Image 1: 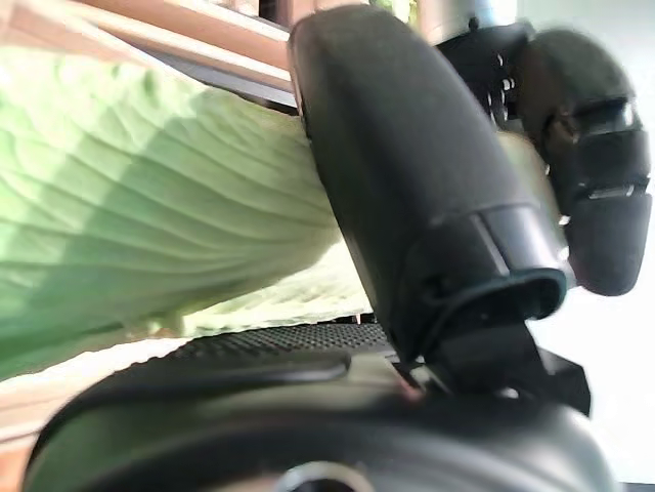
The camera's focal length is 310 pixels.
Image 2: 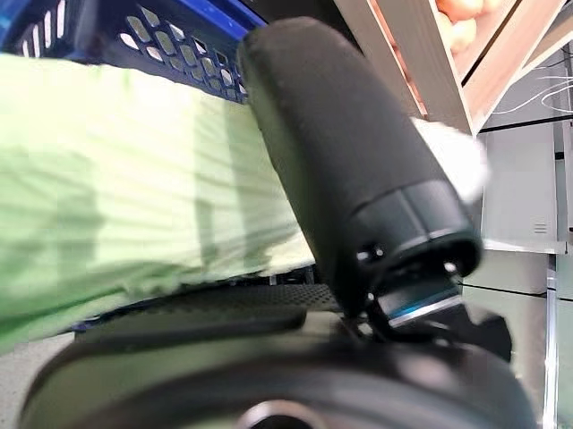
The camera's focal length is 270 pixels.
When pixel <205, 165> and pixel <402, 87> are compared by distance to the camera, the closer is pixel <205, 165>.
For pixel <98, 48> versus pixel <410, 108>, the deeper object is pixel <410, 108>.
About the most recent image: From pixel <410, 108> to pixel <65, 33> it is 0.441 meters.
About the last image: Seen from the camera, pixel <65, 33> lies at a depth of 0.253 meters.
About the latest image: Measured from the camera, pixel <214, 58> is 0.328 meters away.
